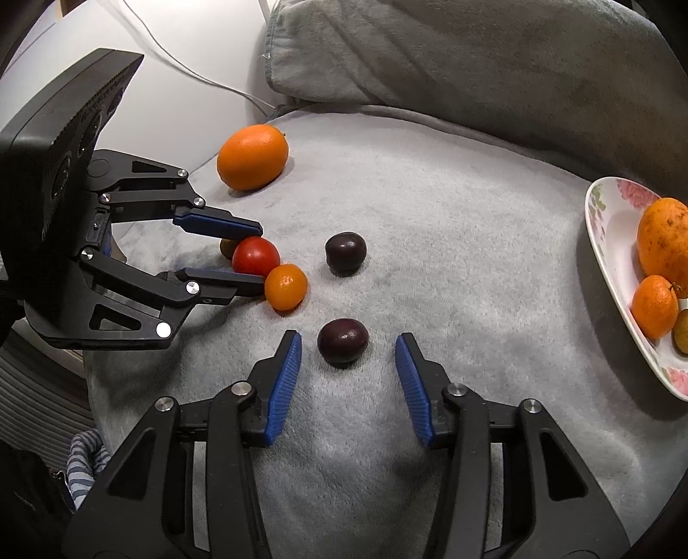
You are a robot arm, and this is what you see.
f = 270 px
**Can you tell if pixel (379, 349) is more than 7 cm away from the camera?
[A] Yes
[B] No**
A

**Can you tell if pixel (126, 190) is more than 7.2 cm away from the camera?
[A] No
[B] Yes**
B

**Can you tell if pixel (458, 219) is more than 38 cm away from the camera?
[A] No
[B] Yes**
A

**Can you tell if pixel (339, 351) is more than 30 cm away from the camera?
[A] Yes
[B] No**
B

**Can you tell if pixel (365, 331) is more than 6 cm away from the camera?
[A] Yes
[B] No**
A

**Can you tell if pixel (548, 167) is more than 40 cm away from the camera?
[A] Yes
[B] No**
B

